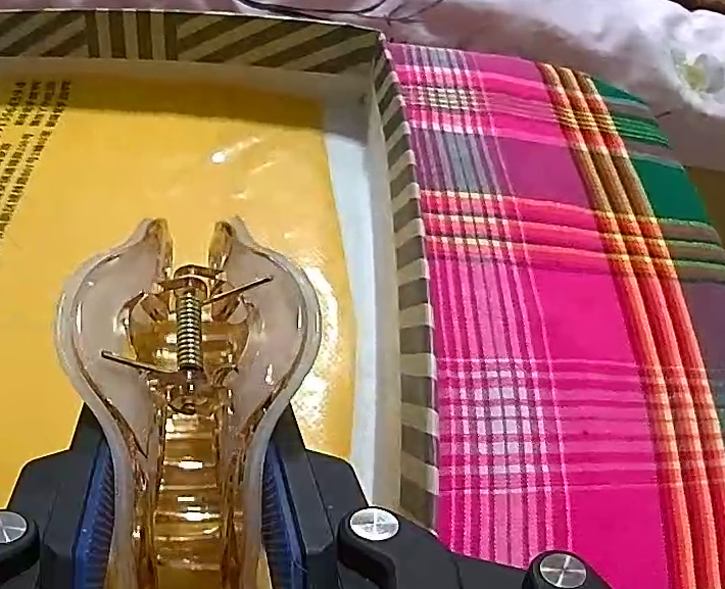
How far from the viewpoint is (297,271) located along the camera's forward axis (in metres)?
0.113

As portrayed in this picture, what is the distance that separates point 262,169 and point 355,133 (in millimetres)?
39

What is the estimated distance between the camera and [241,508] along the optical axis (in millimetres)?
98

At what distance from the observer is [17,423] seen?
13.4cm

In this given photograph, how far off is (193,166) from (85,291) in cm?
10.3

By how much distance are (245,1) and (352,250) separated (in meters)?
0.329

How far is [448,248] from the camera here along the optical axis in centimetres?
19.9

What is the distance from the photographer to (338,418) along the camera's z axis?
0.156 metres

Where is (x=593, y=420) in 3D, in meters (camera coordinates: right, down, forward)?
(0.068, 0.036, 0.171)

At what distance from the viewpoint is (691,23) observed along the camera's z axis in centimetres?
51.0

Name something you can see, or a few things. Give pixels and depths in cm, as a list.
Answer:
- hair clip (186,370): 10.1 cm

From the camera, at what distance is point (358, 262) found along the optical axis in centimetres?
18.6

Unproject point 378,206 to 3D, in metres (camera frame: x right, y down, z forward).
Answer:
(0.005, -0.026, 0.190)

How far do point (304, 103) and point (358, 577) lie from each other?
0.181m

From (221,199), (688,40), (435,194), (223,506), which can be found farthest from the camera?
(688,40)

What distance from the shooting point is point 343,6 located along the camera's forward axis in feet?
1.433

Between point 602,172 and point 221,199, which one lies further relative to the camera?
point 602,172

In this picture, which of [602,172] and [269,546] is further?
[602,172]
